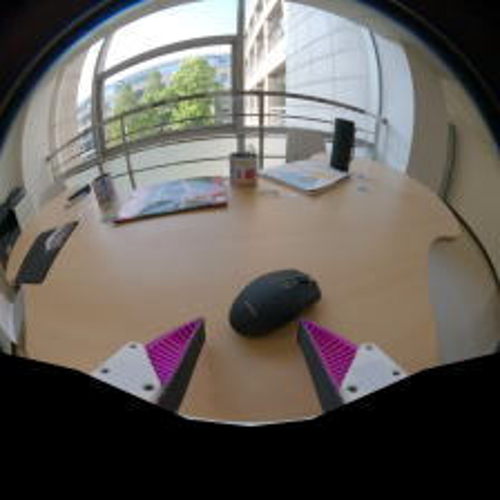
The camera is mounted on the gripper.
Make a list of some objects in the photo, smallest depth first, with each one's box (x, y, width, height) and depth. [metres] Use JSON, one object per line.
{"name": "black computer mouse", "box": [230, 270, 91, 67], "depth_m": 0.190}
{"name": "colorful magazine", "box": [114, 176, 114, 47], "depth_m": 0.451}
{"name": "open book", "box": [259, 161, 91, 33], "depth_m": 0.531}
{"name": "black cylindrical speaker", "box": [330, 118, 25, 54], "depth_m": 0.551}
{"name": "white chair", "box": [286, 129, 40, 34], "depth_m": 1.248}

